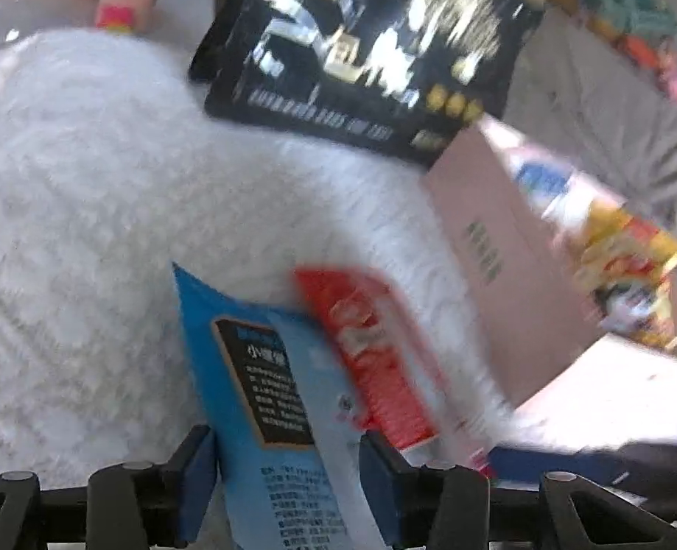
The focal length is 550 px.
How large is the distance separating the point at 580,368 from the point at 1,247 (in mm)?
272

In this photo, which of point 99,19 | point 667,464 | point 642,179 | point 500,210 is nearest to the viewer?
point 667,464

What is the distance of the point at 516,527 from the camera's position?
3.54 inches

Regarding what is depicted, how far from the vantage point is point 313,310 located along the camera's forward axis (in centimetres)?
23.4

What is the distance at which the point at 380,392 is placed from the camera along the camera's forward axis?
8.55 inches

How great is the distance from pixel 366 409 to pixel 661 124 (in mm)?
1497

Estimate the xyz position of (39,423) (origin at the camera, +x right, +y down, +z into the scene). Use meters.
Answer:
(-0.096, 0.047, 0.154)

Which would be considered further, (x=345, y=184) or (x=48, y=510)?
(x=345, y=184)

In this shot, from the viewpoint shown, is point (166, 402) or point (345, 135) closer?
point (166, 402)

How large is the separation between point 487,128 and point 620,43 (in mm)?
1574

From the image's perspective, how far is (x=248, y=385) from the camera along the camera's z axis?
174 millimetres

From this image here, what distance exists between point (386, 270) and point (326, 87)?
0.13m

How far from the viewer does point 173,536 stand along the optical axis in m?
0.09

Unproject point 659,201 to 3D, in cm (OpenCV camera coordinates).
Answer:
(84.1, -20.1, 125.7)

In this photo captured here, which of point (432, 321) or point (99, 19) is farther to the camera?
point (99, 19)

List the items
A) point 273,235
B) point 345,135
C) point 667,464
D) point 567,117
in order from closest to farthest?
1. point 667,464
2. point 273,235
3. point 345,135
4. point 567,117

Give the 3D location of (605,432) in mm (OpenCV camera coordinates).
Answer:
(177, 99, 320)

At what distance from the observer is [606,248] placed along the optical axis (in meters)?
0.35

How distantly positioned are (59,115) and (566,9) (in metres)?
1.94

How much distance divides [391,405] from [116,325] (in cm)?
11.2

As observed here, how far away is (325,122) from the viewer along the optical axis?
356 mm

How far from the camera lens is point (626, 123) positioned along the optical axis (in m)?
1.41

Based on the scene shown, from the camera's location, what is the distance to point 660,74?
139.8 centimetres
